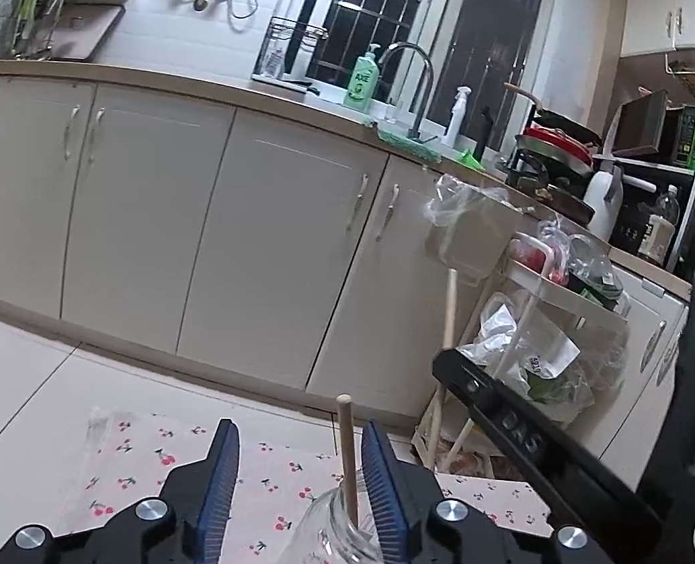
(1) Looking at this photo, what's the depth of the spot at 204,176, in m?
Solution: 0.930 m
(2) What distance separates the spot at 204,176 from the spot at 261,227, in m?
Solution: 0.188 m
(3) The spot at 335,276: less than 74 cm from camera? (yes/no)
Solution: No
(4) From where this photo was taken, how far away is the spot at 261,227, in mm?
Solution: 987 mm
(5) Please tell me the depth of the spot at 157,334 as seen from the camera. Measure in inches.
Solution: 41.3 in
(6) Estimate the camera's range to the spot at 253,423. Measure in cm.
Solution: 103.2 cm
